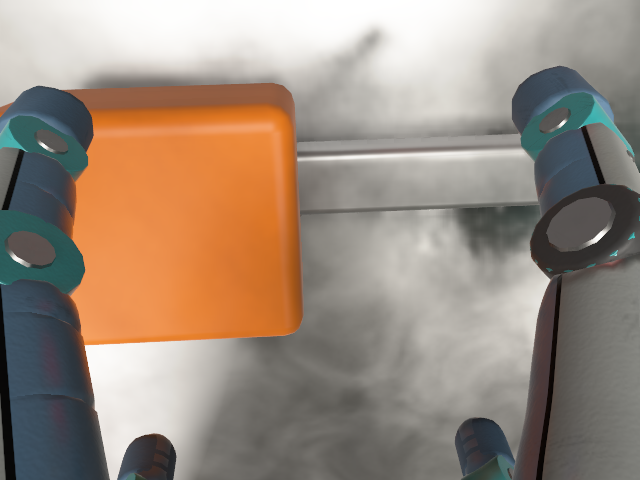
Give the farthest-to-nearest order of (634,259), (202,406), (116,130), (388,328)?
1. (202,406)
2. (388,328)
3. (116,130)
4. (634,259)

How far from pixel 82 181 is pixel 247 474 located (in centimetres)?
25.3

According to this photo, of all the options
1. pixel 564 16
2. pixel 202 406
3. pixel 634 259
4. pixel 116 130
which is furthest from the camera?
pixel 202 406

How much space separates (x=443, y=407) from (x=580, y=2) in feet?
0.766

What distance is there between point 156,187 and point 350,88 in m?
0.099

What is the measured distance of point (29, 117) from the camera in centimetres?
8.1

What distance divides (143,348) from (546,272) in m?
0.249

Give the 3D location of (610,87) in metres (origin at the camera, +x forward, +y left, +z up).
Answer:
(0.210, -0.130, 0.068)

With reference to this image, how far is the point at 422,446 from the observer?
317 mm

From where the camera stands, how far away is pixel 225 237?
0.158 metres

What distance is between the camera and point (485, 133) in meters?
0.217

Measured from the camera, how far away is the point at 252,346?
0.886 feet

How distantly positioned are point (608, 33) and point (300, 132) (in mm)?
138

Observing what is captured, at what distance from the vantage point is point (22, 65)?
0.194 meters

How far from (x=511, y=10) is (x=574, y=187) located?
158mm

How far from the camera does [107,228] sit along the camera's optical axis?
0.506 ft

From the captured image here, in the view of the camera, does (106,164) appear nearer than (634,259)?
No

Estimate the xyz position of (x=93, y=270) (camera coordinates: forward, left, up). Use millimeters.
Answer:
(161, 78, -10)

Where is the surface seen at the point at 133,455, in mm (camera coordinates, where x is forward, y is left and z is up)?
(137, 55, -63)

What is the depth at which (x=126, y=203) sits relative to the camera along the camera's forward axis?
15.0 centimetres

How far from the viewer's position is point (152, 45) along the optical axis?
0.193 meters

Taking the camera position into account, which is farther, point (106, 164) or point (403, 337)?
point (403, 337)

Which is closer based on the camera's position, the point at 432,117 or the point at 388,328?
the point at 432,117
